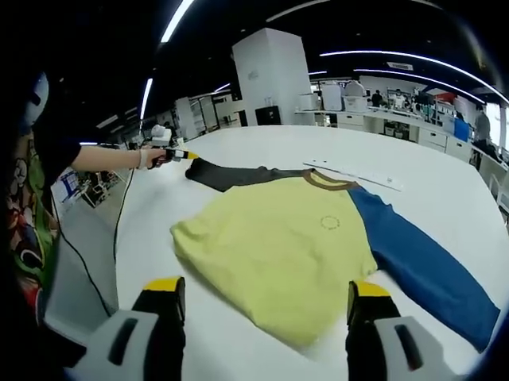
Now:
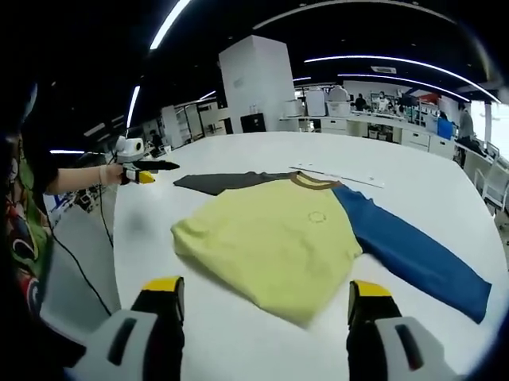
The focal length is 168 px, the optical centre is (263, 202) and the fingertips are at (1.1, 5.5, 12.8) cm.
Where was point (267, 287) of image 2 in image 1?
[266, 301]
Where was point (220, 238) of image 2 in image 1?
[222, 242]
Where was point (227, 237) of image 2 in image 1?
[229, 241]
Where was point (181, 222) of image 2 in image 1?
[181, 223]
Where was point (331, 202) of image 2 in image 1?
[346, 206]
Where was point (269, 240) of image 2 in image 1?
[274, 248]
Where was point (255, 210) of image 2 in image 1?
[262, 212]
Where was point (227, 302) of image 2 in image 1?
[221, 314]
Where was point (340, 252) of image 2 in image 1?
[352, 264]
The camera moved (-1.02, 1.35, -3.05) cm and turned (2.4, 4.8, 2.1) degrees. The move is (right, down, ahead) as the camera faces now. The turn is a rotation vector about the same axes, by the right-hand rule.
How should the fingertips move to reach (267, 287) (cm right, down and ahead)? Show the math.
In image 1: (266, 301)
Lens distortion: too large to triangulate
Estimated depth ≈ 19.2 cm
Right of the camera ≈ 0.4 cm
Down from the camera ≈ 10.7 cm
From the fingertips = (right, down, depth) - fingertips = (0.4, 10.7, 19.2) - (1.1, 5.5, 12.8) = (-0.7, 5.2, 6.4) cm
Is that point where the fingertips would close? no
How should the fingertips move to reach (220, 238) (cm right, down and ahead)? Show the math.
In image 1: (222, 242)
Lens distortion: small
Without the rotation = (222, 242) rotated by (-2.4, -4.8, -2.1) degrees = (208, 252)
Parallax in y = 252 - 238 = 14 px
Pixels from centre = 252 - 202 = 50 px
Depth = (focal length × move down - pixels from centre × move ahead) / parallax = (168 × 1.35 - 50 × (-3.05)) / 14 = (226.8 - (-152.5)) / 14 = 379.3 / 14 = 27.1 cm
Right of the camera ≈ -7.3 cm
Down from the camera ≈ 6.0 cm
From the fingertips = (right, down, depth) - fingertips = (-7.3, 6.0, 27.1) - (1.1, 5.5, 12.8) = (-8.4, 0.5, 14.3) cm
Is that point where the fingertips would close? no
